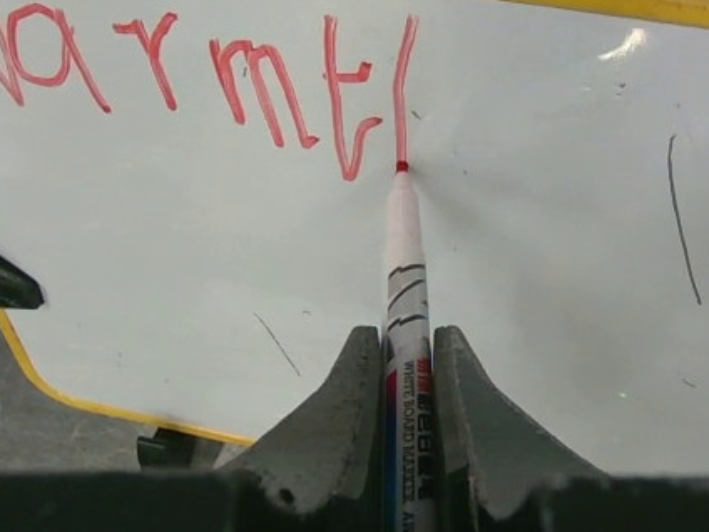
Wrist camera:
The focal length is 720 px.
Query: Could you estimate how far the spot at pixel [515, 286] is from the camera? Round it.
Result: 8 in.
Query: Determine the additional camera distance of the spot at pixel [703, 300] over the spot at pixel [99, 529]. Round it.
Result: 6 in.
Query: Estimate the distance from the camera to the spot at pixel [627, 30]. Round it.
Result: 6 in.
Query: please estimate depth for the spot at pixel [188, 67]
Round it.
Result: 7 in.
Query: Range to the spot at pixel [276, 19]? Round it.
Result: 7 in.
